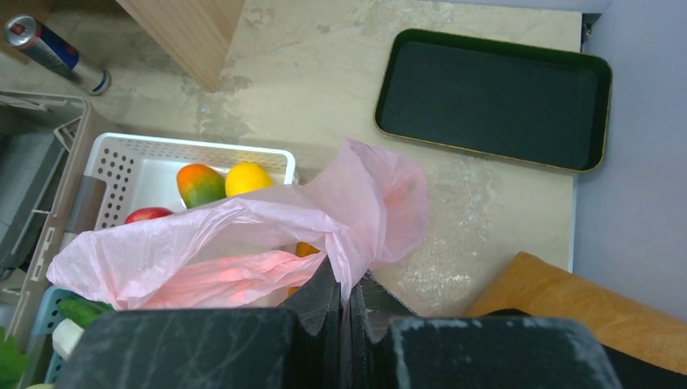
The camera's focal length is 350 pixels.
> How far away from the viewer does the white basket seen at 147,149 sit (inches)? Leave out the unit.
20.7
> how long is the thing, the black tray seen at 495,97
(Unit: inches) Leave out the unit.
12.6
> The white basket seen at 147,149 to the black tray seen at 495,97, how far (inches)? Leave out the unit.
20.7
